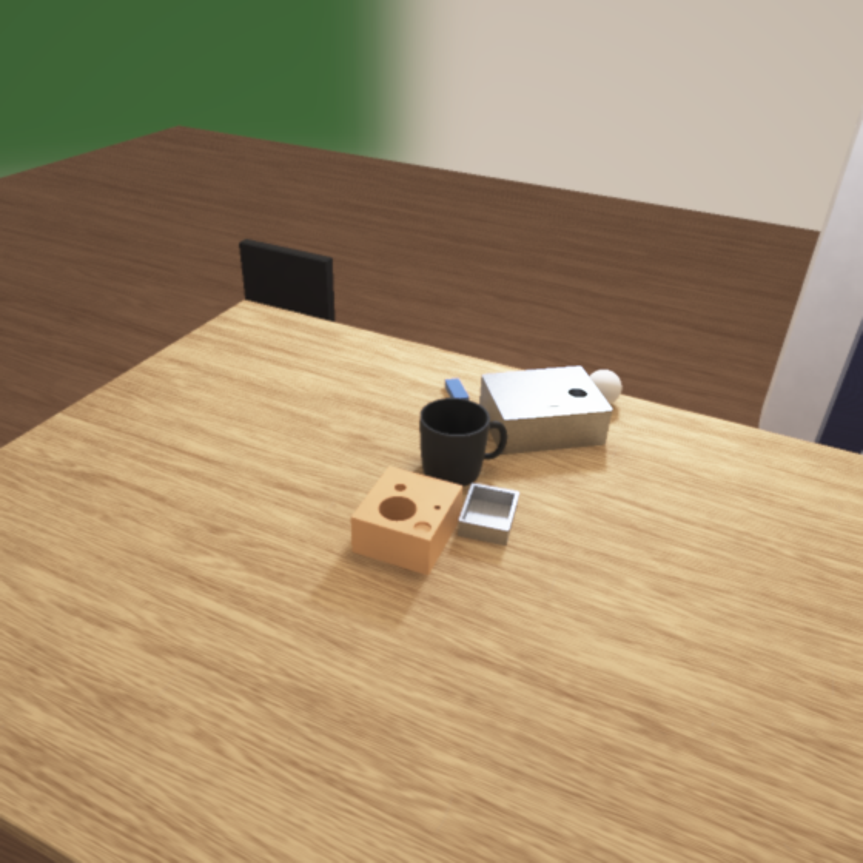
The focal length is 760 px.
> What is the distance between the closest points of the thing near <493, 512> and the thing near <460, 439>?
0.023 meters
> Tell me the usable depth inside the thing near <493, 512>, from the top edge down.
0.023 meters
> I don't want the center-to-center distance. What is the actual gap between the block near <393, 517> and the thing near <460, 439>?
0.049 meters
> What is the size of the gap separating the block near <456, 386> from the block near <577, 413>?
0.018 meters
